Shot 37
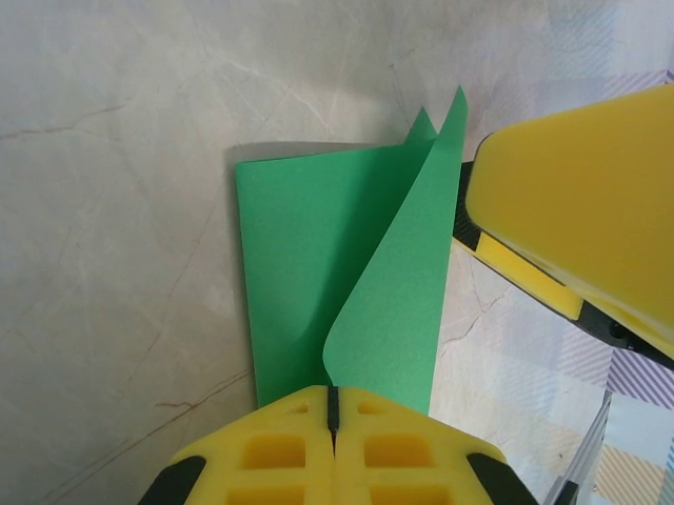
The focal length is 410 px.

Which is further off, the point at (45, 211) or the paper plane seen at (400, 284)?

the paper plane seen at (400, 284)

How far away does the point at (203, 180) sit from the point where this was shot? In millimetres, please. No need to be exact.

73 mm

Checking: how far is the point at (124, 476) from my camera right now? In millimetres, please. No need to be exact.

72 mm

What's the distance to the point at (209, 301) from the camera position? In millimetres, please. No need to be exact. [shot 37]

79 mm

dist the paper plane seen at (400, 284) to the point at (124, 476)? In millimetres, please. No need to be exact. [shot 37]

71 mm

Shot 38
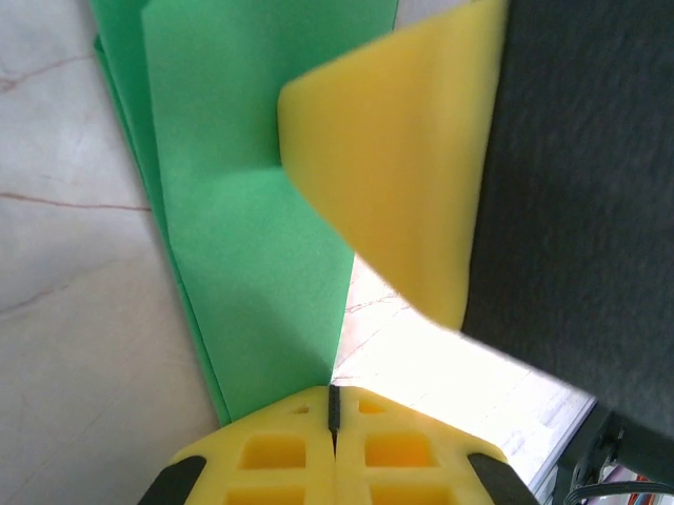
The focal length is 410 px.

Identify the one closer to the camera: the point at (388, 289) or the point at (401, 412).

the point at (401, 412)

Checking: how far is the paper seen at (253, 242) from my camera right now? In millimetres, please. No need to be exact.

69 mm

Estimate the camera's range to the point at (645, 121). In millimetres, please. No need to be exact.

32 mm

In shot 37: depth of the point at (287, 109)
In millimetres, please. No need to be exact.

84 mm

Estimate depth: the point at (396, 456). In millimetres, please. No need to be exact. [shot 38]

70 mm

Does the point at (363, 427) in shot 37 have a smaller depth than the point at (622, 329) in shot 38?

nope

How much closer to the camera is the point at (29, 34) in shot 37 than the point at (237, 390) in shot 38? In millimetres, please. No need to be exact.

22 mm

